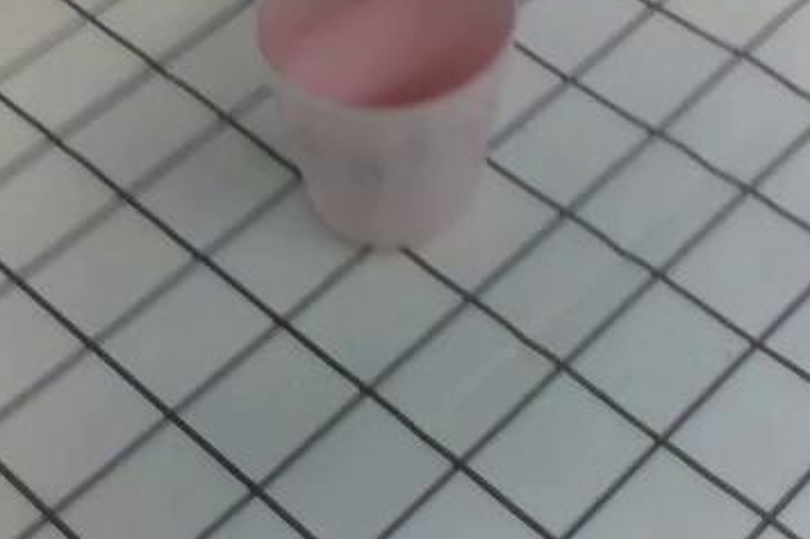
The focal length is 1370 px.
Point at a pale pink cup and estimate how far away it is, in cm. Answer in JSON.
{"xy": [387, 78], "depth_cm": 44.0}
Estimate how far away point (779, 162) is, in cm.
48.7
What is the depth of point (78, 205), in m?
0.487
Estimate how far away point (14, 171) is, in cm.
49.6
